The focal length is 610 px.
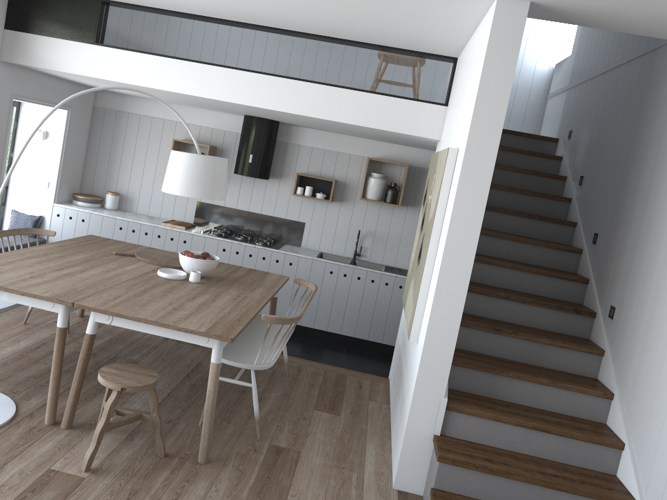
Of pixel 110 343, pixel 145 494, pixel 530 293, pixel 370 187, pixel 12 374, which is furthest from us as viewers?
pixel 370 187

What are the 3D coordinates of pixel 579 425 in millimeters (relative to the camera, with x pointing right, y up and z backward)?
(1425, -1016, -3675)

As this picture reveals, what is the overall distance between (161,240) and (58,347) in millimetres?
3385

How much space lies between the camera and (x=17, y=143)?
6.81m

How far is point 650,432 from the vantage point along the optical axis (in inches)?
131

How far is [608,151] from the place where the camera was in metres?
4.66

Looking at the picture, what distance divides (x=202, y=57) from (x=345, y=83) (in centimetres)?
130

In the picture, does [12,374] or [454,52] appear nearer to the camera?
[12,374]

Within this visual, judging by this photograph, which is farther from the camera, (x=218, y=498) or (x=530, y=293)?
(x=530, y=293)

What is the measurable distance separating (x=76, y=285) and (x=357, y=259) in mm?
3896

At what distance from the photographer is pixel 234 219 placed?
287 inches

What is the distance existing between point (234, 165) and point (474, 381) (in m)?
4.33

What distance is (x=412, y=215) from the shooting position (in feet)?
23.3

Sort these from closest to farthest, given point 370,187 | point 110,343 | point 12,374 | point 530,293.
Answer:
point 12,374, point 530,293, point 110,343, point 370,187

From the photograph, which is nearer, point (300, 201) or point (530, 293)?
point (530, 293)

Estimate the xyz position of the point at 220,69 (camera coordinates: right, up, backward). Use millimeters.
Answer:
(-990, 1575, -5193)

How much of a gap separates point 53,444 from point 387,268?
428 centimetres

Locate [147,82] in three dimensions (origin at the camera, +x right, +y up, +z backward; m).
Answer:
(-1.65, 1.48, -5.26)

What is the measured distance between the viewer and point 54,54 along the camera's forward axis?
530 cm

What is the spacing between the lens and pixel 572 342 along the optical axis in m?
4.08

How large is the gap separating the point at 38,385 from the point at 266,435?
1.54m

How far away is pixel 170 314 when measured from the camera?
355 cm

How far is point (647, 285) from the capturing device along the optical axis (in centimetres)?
365
